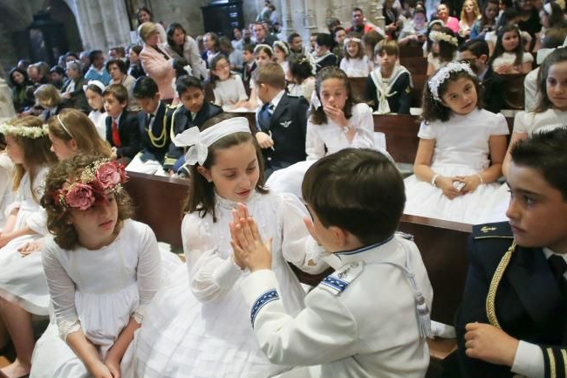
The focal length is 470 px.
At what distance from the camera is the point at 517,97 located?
16.4 ft

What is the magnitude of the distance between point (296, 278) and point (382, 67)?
3805 millimetres

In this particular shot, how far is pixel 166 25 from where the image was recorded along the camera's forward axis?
1561cm

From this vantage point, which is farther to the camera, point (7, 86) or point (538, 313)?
point (7, 86)

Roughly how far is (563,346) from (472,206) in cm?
172

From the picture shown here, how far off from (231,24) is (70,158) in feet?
46.1

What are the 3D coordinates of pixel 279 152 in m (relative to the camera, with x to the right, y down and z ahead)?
(-0.04, -0.32, 4.15)

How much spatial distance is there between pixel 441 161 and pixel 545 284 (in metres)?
1.95

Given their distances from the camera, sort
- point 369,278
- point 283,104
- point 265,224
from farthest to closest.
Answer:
point 283,104, point 265,224, point 369,278

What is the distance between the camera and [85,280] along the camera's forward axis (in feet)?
6.49

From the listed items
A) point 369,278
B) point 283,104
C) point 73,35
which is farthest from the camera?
point 73,35

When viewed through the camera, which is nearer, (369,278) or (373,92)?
(369,278)

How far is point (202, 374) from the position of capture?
1.65m

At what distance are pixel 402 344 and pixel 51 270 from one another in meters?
1.48

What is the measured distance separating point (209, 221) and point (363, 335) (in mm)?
999

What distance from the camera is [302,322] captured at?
123cm

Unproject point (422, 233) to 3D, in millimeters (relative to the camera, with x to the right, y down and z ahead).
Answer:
(597, 193, 2077)

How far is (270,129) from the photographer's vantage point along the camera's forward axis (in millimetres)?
4120

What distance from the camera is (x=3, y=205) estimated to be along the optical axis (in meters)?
3.29

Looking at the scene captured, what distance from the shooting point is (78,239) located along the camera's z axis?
1953 millimetres

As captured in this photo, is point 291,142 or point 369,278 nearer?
point 369,278

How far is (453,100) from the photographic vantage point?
300 centimetres

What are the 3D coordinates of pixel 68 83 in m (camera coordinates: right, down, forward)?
(-4.07, -2.00, 8.67)
